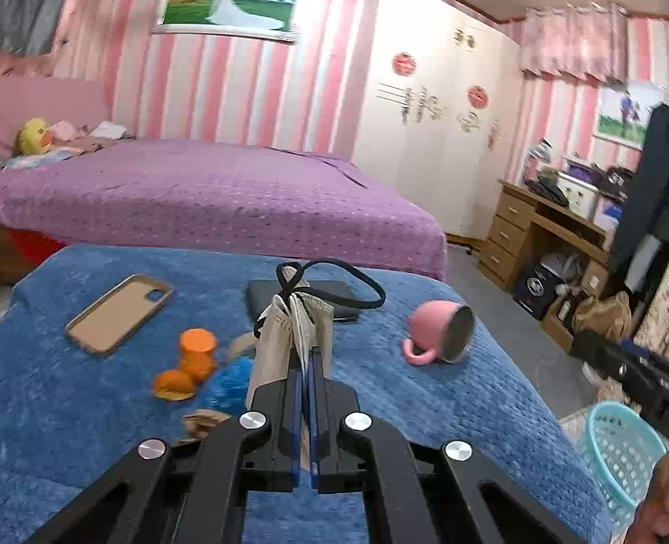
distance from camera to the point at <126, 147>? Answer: around 1.65 m
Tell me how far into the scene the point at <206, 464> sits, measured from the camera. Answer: around 0.06 m
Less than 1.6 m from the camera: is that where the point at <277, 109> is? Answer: no
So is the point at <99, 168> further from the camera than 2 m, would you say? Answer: no
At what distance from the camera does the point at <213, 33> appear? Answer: around 2.09 m
